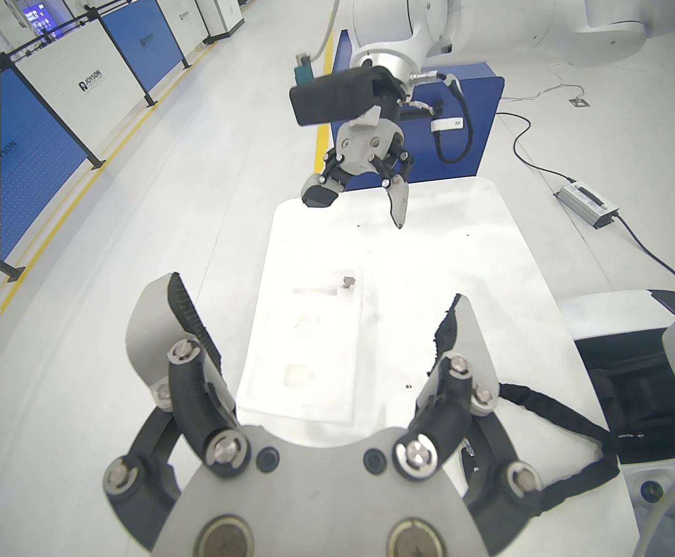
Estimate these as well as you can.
What's your best estimate of how long the white foam tray at (316,368) is?
[A] 14 centimetres
[B] 29 centimetres
-> [B]
I'm wondering whether the white foam tray at (316,368) is less wide than 30 centimetres.
[A] No
[B] Yes
-> [B]
What's the straight distance from the power brick at (587,204) over to the white foam tray at (316,368)?
[A] 158 centimetres
[B] 84 centimetres
-> [A]
Is the power brick at (587,204) or is the blue cabinet at (479,132) the farther one from the camera?
[A] the blue cabinet
[B] the power brick
-> [B]
how far is the small metal key at (347,282) from the blue cabinet at (479,132) in real life
[A] 110 centimetres
[B] 52 centimetres
-> [B]
How far from the camera would you say the white foam tray at (316,368) is?
[A] 85 centimetres
[B] 44 centimetres
[C] 325 centimetres
[D] 166 centimetres
-> [B]
